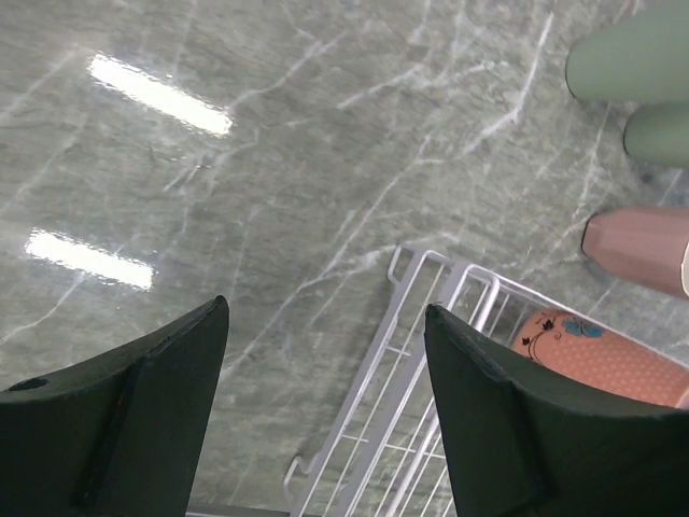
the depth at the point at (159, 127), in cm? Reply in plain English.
Estimated at 30 cm.

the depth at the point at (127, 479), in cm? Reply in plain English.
Estimated at 8 cm.

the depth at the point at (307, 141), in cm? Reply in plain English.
Estimated at 34 cm.

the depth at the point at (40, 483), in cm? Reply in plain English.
Estimated at 6 cm.

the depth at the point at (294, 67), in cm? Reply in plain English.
Estimated at 32 cm.

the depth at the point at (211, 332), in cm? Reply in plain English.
Estimated at 13 cm.

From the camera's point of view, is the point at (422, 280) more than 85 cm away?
no

